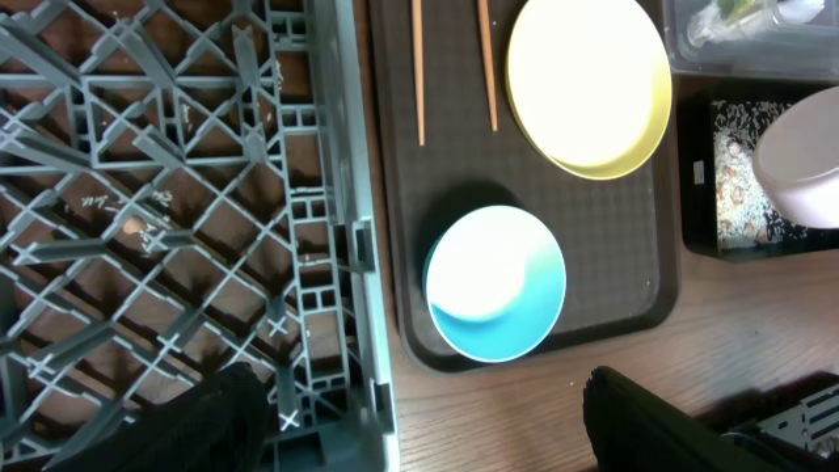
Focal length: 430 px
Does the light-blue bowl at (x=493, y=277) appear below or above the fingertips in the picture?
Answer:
The light-blue bowl at (x=493, y=277) appears above the fingertips in the picture.
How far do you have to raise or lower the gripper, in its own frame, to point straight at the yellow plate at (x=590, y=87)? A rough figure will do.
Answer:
Estimate: 22 millimetres up.
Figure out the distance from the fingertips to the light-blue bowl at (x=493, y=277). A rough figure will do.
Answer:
Estimated at 282 millimetres.
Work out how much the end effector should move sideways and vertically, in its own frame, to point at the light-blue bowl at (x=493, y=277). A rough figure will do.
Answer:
Move 61 millimetres right and 123 millimetres down.
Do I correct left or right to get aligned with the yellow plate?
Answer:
My answer: right.
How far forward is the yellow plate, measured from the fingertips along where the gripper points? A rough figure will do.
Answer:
Around 357 millimetres forward.
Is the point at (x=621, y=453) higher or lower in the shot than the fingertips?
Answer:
In the shot, the point at (x=621, y=453) appears lower than the fingertips.
